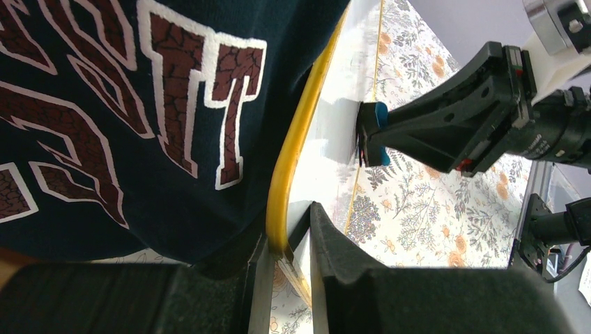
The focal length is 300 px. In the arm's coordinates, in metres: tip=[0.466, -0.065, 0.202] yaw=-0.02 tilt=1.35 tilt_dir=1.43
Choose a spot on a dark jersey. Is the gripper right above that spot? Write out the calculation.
Dark jersey: pixel (150, 86)
Spot straight below the gripper: (292, 208)
Offset right in the picture ~ -0.069 m
Offset up in the picture ~ 0.005 m
Picture right, in the arm's axes = (cos(yaw), sin(yaw)) = (cos(-0.02), sin(-0.02)) = (1.000, -0.020)
Picture up, in the arm's axes = (-sin(yaw), cos(yaw)) = (0.020, 1.000)
Move = offset right * picture right + offset up * picture up = -0.069 * (1.000, -0.020) + 0.005 * (0.020, 1.000) = (-0.069, 0.006) m
Target = tip + move = (0.466, -0.065) + (-0.069, 0.006) = (0.397, -0.059) m
Length of the move = sqrt((-0.069)**2 + 0.006**2) = 0.069 m
Lined up (within 0.02 m)? 0.069 >= 0.02, so no
